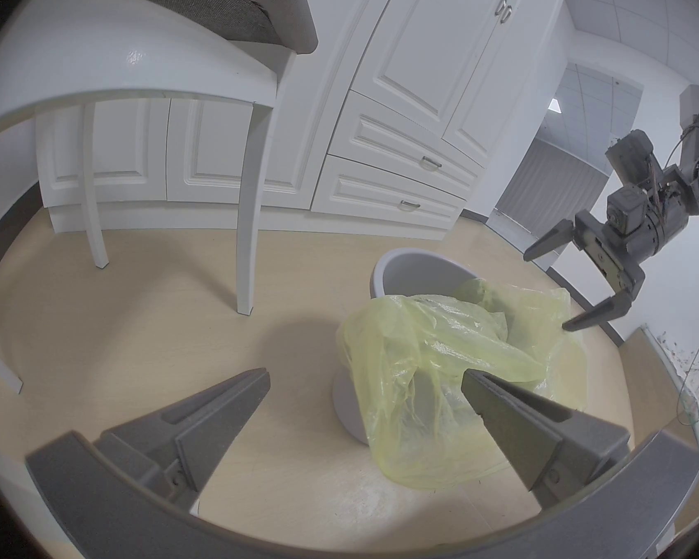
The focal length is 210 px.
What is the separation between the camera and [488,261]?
1.171m

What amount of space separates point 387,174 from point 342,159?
176 millimetres

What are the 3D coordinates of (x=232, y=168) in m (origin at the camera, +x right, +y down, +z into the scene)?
(-0.295, -0.271, 0.455)

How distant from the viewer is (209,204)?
495 mm

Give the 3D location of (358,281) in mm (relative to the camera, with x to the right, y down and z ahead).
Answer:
(26, 5, 597)

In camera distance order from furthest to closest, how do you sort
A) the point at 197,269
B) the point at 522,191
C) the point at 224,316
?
the point at 522,191 → the point at 197,269 → the point at 224,316

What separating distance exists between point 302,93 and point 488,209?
251.9 cm

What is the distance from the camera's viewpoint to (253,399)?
8.3 cm

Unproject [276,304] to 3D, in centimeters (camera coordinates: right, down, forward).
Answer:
(-15.4, 5.3, 44.1)

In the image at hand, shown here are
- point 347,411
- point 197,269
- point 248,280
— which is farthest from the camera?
point 197,269

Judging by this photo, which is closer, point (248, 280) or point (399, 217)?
point (248, 280)

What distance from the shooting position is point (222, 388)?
71 millimetres

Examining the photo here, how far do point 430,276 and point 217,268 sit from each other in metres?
0.453

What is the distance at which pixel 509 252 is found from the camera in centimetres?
162.0

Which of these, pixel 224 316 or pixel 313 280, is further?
pixel 313 280

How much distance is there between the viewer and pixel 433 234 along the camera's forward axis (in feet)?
3.359

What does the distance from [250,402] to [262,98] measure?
23.6 cm

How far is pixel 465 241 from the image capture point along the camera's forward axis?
129.9 centimetres

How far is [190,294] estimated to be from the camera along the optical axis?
377 mm

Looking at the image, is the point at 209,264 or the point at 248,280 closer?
the point at 248,280

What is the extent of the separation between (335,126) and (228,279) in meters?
0.466

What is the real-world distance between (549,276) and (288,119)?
8.495 ft

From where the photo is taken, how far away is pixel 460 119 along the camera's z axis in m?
0.602
